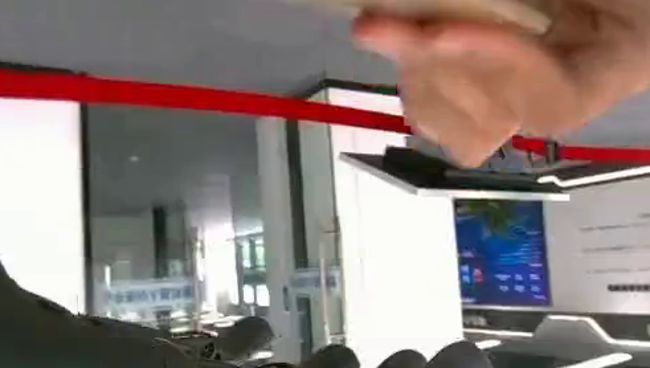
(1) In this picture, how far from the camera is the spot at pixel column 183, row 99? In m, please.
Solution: 1.140
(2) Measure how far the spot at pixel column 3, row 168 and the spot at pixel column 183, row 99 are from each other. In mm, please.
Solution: 2128
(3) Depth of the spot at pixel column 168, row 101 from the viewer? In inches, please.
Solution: 44.3
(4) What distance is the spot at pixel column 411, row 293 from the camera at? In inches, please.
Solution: 140.1
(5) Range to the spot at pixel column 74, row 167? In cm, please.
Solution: 299.6
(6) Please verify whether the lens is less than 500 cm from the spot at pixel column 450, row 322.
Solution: yes
